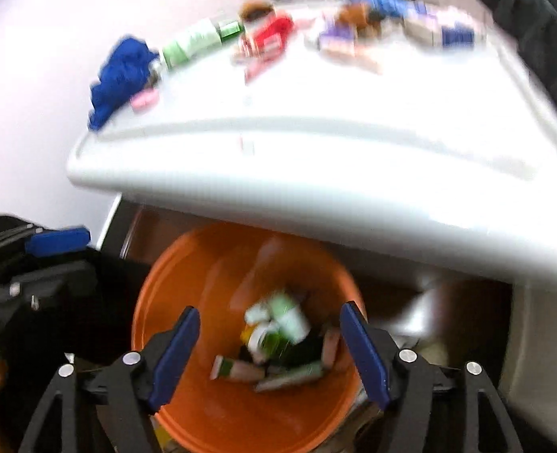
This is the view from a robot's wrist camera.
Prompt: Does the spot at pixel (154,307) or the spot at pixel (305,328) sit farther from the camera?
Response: The spot at pixel (305,328).

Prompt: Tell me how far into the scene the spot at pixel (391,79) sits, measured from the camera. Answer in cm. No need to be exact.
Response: 18 cm.

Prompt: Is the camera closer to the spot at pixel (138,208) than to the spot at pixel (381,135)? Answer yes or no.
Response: No.

